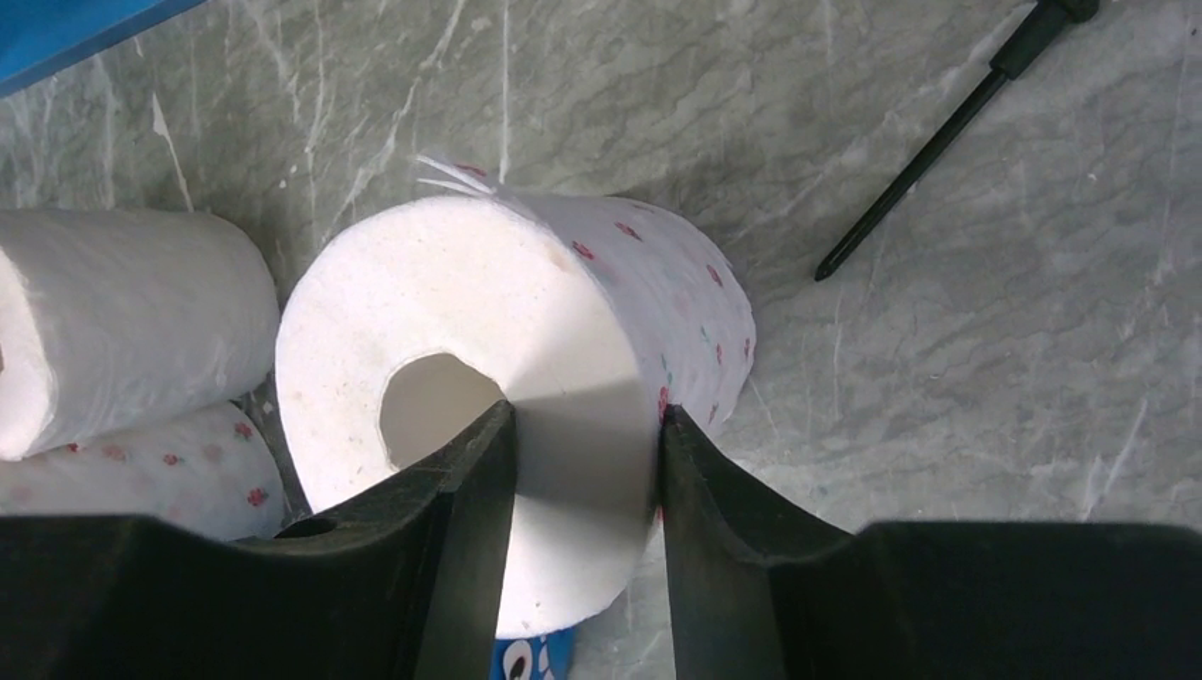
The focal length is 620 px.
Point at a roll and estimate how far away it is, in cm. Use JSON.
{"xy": [139, 308], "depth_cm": 25.5}
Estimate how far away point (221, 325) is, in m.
0.29
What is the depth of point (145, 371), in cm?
26.0
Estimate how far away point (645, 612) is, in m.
0.27
